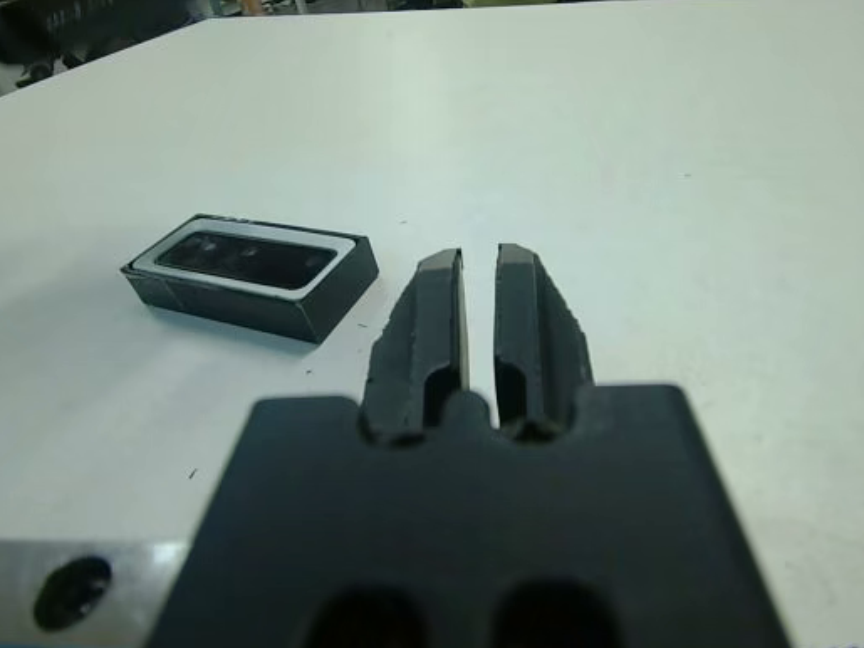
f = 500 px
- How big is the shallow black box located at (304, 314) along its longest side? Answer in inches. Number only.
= 4.3
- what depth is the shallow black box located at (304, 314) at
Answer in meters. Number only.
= 0.196
